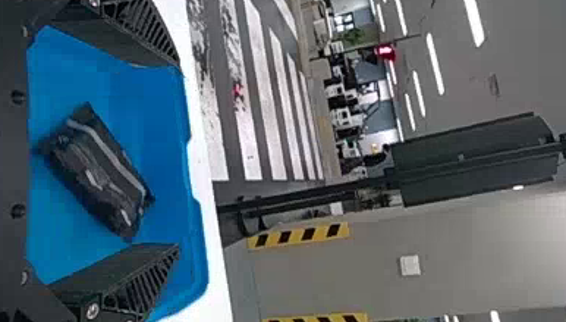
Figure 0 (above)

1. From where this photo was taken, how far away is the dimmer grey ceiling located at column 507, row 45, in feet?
10.9
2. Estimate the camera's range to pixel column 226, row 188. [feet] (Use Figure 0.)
7.8
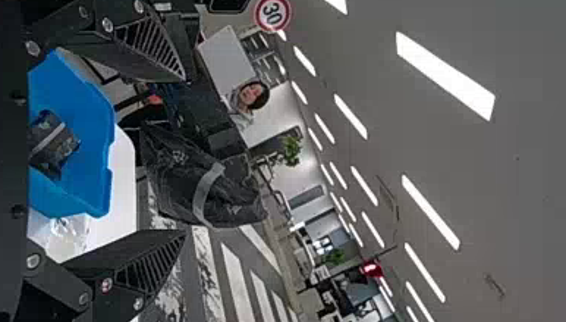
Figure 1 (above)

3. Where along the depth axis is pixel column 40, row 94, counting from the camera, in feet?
2.1
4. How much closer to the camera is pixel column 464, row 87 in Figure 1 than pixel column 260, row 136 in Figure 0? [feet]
2.5
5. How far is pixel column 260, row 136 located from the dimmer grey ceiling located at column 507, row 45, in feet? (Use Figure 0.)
9.4
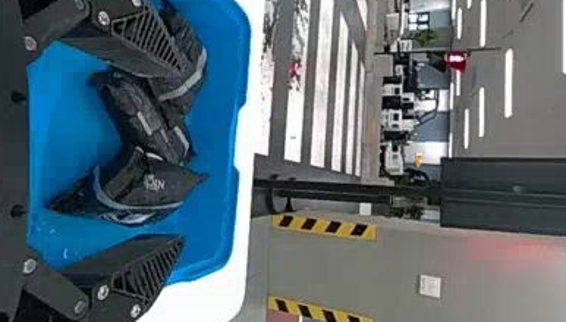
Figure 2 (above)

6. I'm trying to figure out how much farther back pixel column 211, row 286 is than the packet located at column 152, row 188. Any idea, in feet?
0.7
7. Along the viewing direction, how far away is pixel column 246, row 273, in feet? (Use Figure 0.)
7.9
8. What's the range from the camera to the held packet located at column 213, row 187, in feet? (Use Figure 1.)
0.7
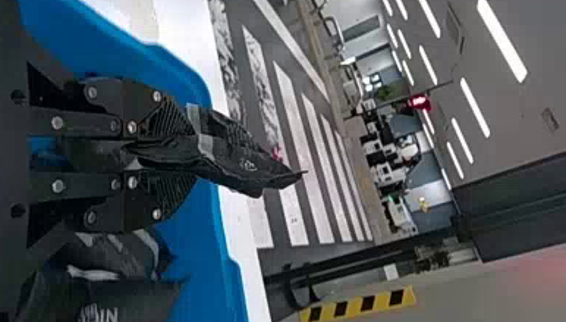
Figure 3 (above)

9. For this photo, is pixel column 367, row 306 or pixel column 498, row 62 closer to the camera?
pixel column 367, row 306
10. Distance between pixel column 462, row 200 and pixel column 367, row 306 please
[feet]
3.5
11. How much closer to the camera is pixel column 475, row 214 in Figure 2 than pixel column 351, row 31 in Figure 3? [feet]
22.6
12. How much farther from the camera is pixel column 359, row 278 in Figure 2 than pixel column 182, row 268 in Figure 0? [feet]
6.0
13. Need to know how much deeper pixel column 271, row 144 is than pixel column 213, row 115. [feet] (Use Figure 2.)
6.8
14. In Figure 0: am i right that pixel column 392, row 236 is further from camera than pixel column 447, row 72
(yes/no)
no
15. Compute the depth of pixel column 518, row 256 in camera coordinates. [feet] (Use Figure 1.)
9.8
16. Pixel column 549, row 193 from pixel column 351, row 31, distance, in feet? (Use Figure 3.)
26.2
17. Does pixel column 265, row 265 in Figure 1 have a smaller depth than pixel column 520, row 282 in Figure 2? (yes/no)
no
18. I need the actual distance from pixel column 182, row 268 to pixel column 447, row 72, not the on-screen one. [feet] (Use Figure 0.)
20.4
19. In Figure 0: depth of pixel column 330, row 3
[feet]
27.9
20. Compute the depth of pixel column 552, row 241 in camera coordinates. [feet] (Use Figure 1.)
8.1
